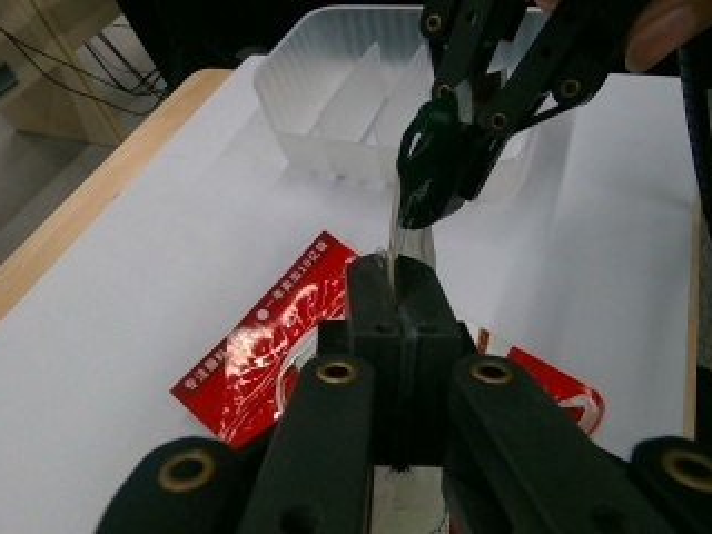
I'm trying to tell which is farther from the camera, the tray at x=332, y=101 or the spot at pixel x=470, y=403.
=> The tray at x=332, y=101
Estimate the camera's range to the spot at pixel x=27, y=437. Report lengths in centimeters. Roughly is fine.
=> 33 cm
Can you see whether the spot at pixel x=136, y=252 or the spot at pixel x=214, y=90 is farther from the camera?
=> The spot at pixel x=214, y=90
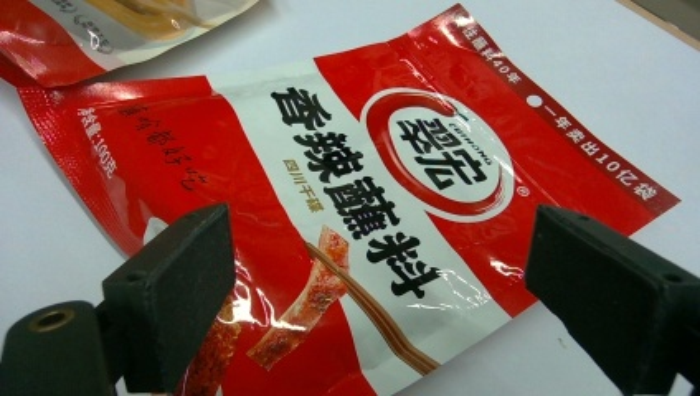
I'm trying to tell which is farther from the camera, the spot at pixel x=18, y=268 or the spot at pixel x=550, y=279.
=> The spot at pixel x=18, y=268
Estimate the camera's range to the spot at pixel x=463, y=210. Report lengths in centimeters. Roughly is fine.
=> 15 cm
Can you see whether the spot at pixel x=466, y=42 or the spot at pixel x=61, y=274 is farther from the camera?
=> The spot at pixel x=466, y=42
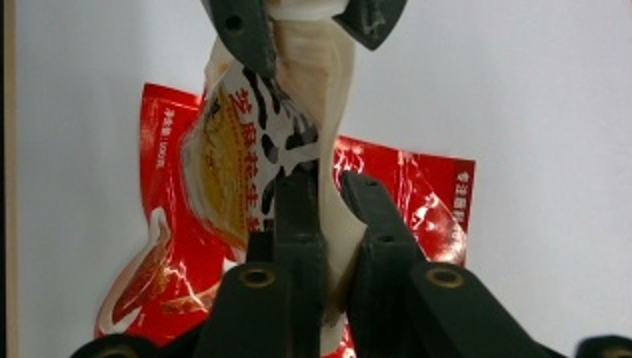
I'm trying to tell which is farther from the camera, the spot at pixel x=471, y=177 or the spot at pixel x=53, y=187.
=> The spot at pixel x=471, y=177
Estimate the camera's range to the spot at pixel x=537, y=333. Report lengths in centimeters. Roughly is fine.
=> 32 cm
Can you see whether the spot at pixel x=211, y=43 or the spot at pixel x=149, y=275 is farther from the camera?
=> The spot at pixel x=211, y=43
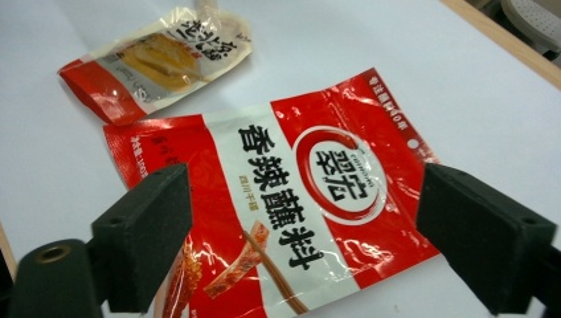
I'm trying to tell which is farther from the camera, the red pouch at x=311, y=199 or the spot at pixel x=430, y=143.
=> The spot at pixel x=430, y=143
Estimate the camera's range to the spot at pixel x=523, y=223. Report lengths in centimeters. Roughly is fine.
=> 6 cm
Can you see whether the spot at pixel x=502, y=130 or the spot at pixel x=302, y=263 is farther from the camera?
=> The spot at pixel x=502, y=130
